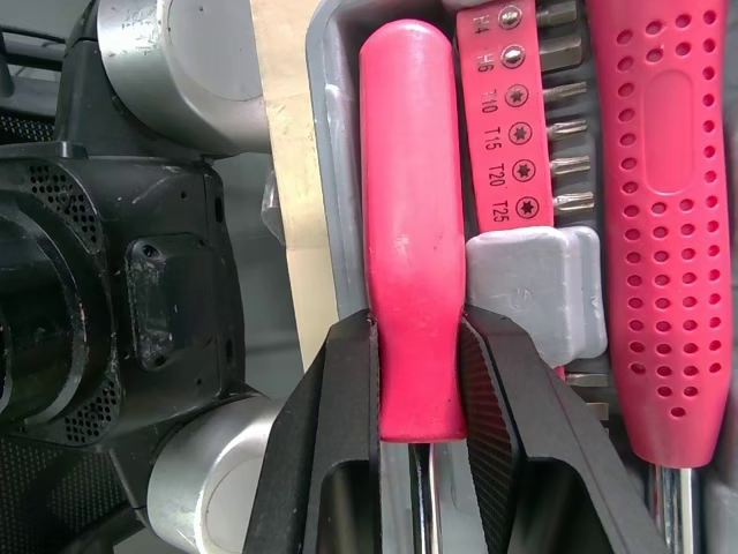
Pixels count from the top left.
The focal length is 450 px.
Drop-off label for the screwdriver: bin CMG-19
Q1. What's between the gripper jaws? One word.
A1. Handle

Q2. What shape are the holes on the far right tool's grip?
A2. Round to oval

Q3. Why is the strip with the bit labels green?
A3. It's pink, not green.

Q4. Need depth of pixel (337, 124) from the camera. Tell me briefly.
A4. Close to 108mm.

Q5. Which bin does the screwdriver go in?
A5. The screwdriver goes in bin CMG-19.

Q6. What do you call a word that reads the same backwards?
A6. A palindrome

